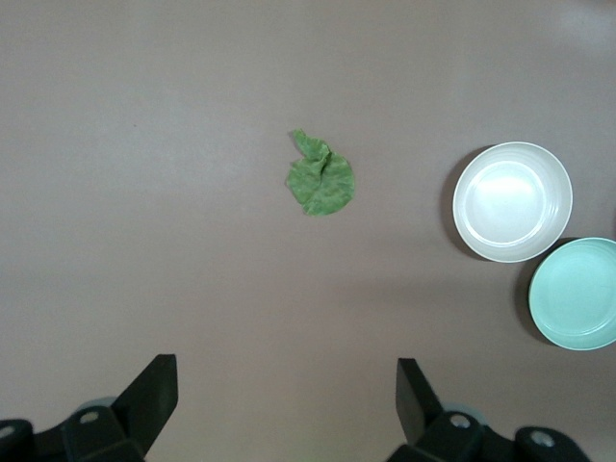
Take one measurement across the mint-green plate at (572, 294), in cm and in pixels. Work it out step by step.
Real span: about 19.0 cm
Edges: (572, 242), (572, 348)
Span in pixels = 348 - 242 = 106 px
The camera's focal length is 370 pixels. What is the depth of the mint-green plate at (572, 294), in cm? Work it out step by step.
Depth = focal length * real span / span in pixels = 370 * 19.0 / 106 = 66.3 cm
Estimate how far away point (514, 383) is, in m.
0.674
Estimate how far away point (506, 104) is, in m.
0.612
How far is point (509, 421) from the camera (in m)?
0.683
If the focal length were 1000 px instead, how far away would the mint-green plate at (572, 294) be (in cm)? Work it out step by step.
Depth = focal length * real span / span in pixels = 1000 * 19.0 / 106 = 179.2 cm
